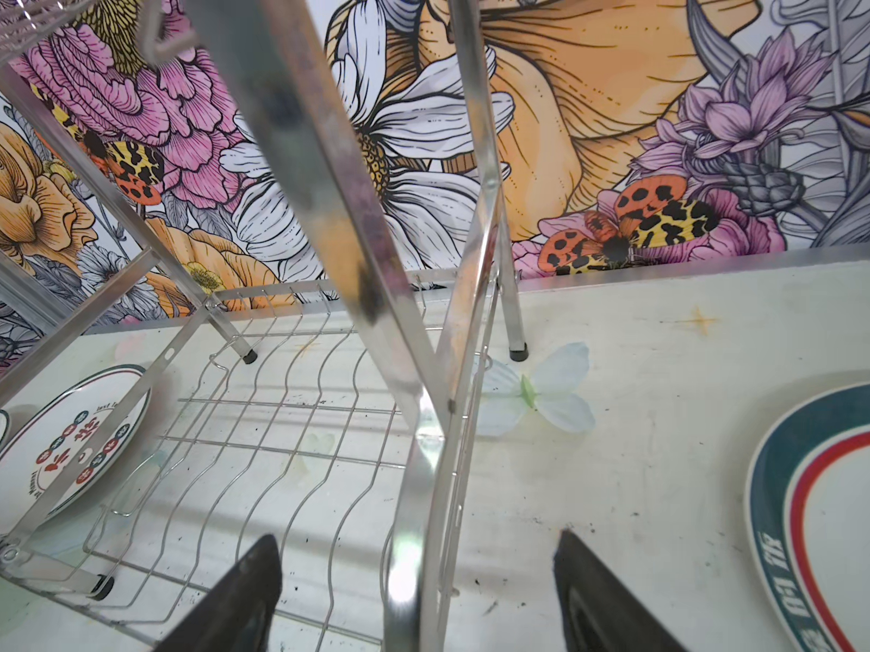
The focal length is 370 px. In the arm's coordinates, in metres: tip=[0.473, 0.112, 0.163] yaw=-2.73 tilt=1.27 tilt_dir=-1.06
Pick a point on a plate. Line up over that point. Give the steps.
Plate: at (849, 478)
Going straight down, the gripper lands at: (427, 558)
Offset right in the image ~ 0.196 m
Offset up in the image ~ 0.061 m
Image right, in the arm's axes = (cos(yaw), sin(yaw)) = (cos(-2.73), sin(-2.73)) = (-0.916, -0.400)
Image up, in the arm's axes = (-sin(yaw), cos(yaw)) = (0.400, -0.916)
Move = offset right * image right + offset up * image up = 0.196 * (-0.916, -0.400) + 0.061 * (0.400, -0.916) = (-0.155, -0.134) m
Target = tip + move = (0.473, 0.112) + (-0.155, -0.134) = (0.318, -0.022) m
Distance to move = sqrt((-0.155)**2 + (-0.134)**2) = 0.205 m
Lined up before the move (within 0.02 m)? 0.205 >= 0.02, so no
